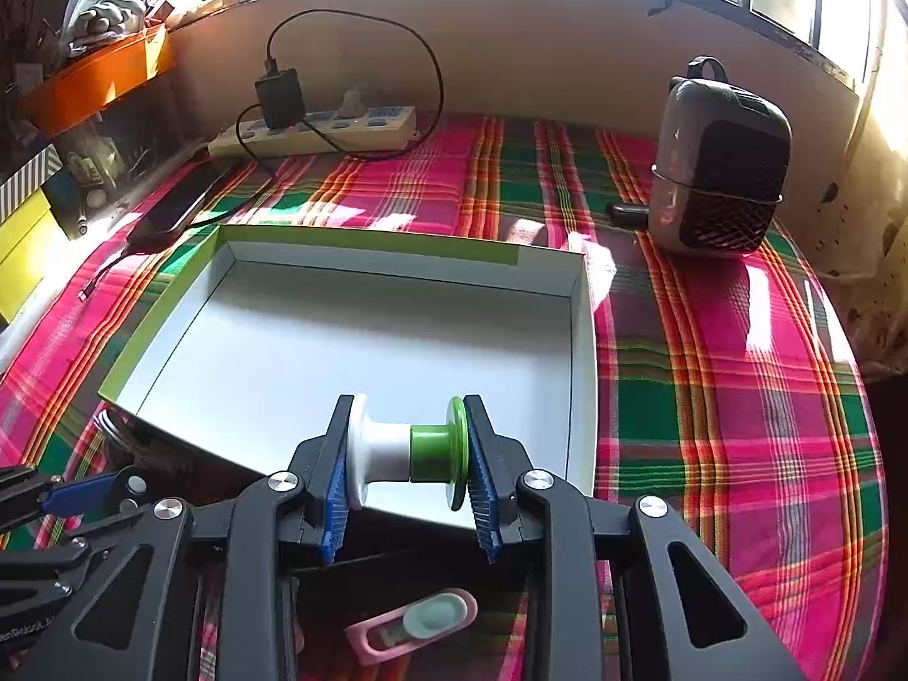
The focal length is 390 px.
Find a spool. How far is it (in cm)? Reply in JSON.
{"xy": [384, 452], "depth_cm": 9.4}
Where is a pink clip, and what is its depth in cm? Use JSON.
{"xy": [388, 627], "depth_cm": 10.3}
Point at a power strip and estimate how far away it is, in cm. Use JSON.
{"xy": [384, 128], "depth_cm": 36.4}
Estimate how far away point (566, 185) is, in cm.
31.1
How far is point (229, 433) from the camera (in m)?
0.180
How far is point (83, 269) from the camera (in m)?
0.311
